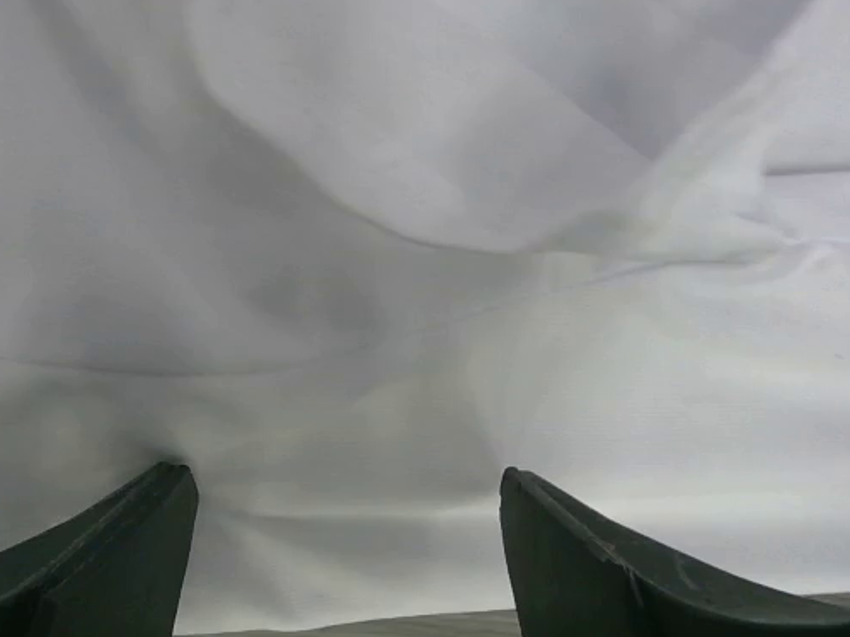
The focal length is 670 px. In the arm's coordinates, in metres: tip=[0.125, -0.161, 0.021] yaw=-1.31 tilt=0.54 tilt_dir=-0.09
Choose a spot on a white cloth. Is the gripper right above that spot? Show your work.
White cloth: at (348, 251)
Spot straight below the gripper: (335, 464)
Gap right in the picture ~ 0.003 m
Gap up in the picture ~ 0.050 m
Picture right, in the arm's axes = (cos(yaw), sin(yaw)) = (cos(-1.31), sin(-1.31)) = (0.258, -0.966)
Picture up, in the arm's axes = (-sin(yaw), cos(yaw)) = (0.966, 0.258)
Move = gap right * picture right + gap up * picture up = 0.003 * (0.258, -0.966) + 0.050 * (0.966, 0.258) = (0.049, 0.010) m
New position = tip + move = (0.125, -0.161) + (0.049, 0.010) = (0.174, -0.151) m
Distance to move = sqrt(0.049**2 + 0.010**2) = 0.050 m
Lined up (within 0.02 m)? 0.050 >= 0.02, so no
